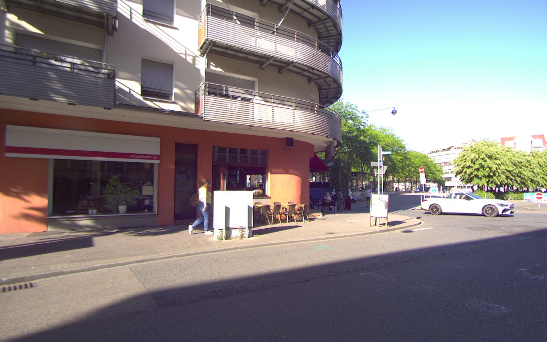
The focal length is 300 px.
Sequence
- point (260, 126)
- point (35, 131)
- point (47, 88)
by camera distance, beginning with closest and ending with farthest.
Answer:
point (47, 88) < point (35, 131) < point (260, 126)

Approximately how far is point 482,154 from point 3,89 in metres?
40.5

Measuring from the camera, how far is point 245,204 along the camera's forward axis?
9066mm

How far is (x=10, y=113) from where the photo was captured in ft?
30.3

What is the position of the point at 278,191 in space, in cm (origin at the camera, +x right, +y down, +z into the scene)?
(25, 94, 1392)

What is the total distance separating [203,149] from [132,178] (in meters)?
5.03

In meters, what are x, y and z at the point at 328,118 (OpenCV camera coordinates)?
(2.67, -2.43, 14.31)

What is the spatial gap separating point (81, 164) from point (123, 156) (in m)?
6.40

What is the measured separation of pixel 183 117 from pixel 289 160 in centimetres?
550

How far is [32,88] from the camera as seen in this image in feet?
27.2

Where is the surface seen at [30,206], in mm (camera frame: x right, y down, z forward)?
(-7621, 1080, 9339)

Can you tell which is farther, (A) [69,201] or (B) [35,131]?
(A) [69,201]

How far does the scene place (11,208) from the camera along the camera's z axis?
9111mm

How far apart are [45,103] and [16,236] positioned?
385 cm

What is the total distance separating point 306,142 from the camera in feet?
50.8

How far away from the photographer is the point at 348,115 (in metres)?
44.8

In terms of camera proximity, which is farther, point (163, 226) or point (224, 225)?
point (163, 226)

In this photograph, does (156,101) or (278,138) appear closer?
(156,101)

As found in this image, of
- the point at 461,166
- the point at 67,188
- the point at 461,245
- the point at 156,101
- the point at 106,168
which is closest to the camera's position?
the point at 461,245

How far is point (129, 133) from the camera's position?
10.8 metres

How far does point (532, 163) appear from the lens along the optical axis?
45336mm

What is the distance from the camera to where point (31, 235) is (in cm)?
862

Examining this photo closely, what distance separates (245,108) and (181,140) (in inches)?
111
